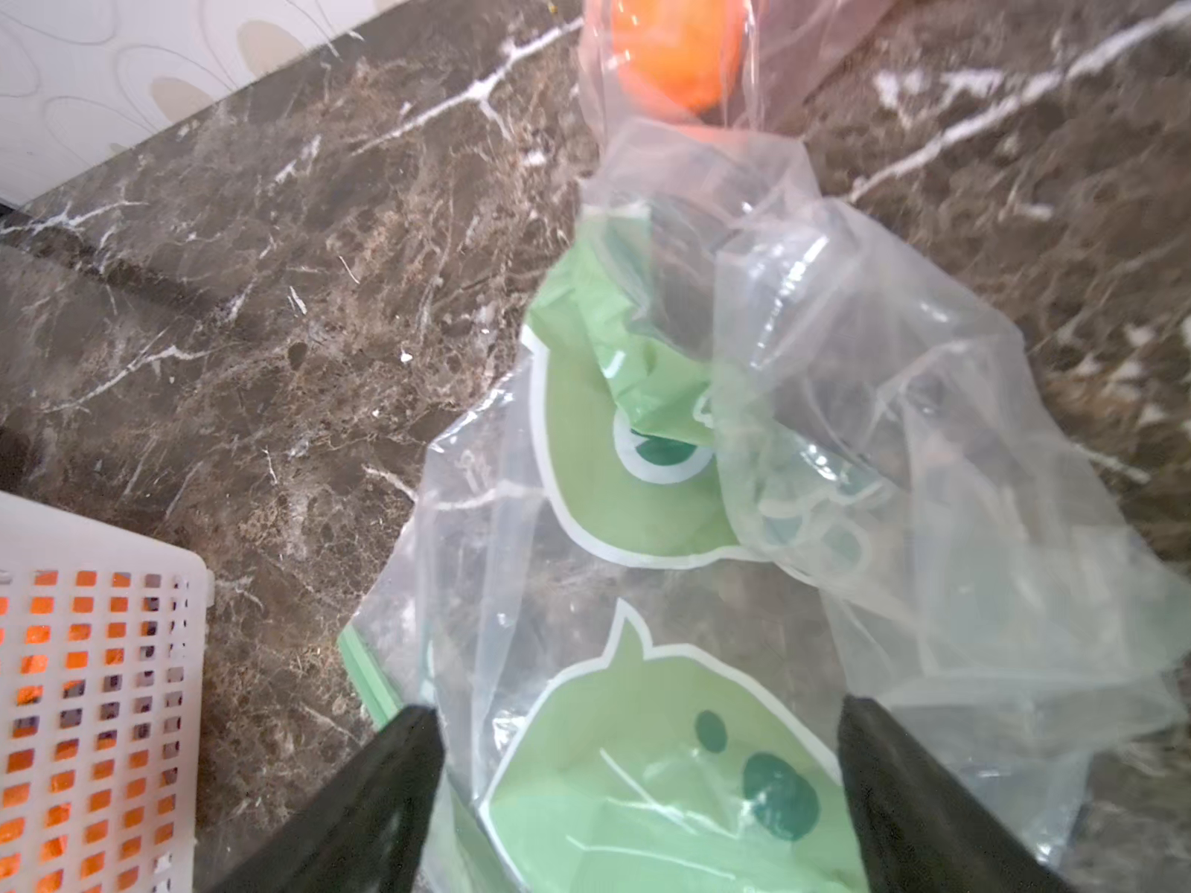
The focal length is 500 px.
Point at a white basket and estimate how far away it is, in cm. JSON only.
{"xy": [62, 603], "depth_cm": 20.6}
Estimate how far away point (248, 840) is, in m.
0.23
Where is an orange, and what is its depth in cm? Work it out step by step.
Pixel: (677, 42)
Edge pixels: (615, 58), (741, 58)
Apparent size = 741 − 615 = 126 px
Actual size ≈ 4.8 cm
Distance from the camera = focal length × actual size ÷ apparent size = 500 × 4.8 ÷ 126 = 19.0 cm
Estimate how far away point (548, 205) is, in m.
0.25
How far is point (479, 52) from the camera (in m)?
0.29
